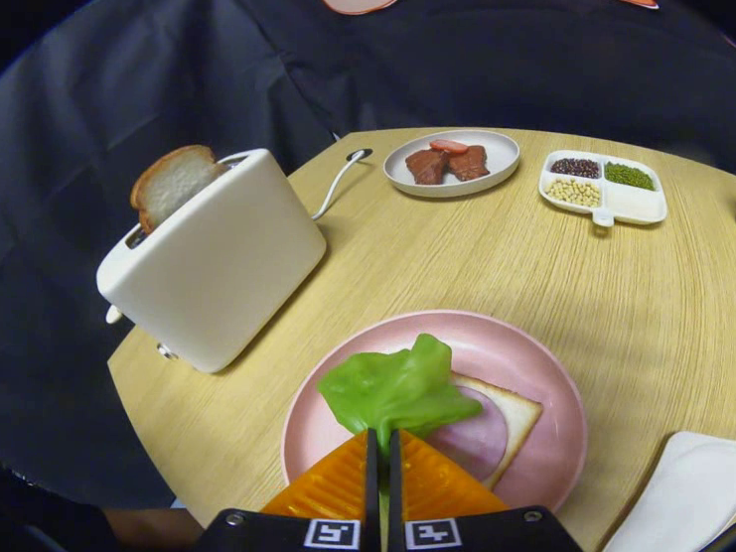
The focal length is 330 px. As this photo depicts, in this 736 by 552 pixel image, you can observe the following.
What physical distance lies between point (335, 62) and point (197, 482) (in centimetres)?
113.0

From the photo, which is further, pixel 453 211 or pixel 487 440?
pixel 453 211

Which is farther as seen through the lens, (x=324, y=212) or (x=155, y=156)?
(x=155, y=156)

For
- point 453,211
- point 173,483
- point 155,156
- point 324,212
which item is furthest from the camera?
point 155,156

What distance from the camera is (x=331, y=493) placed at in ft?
0.269

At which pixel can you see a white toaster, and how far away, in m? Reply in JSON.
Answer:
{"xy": [218, 265], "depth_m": 0.268}

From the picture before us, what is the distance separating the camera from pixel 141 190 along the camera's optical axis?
220 millimetres

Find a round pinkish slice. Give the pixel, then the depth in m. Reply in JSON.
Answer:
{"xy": [481, 439], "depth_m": 0.155}

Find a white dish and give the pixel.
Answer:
(491,171)

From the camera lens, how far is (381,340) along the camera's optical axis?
0.242 metres

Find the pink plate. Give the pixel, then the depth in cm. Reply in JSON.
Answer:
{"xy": [550, 389], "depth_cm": 16.6}

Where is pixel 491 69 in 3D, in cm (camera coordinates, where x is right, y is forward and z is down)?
(24.9, 52.2, -51.6)

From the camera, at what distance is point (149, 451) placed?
25.5 cm

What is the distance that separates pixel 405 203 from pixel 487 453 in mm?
357

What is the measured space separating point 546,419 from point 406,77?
88.9 cm

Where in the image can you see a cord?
[337,181]

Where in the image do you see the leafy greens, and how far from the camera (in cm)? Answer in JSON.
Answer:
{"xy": [396, 389], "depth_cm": 14.9}

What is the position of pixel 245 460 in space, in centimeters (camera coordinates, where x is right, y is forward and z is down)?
(-10.7, 22.0, 17.5)

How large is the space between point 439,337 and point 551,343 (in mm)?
87

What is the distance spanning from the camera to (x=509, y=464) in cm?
14.3

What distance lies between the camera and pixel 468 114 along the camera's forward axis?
67.7 centimetres

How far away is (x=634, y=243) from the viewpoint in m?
0.242

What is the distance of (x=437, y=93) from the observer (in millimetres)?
685
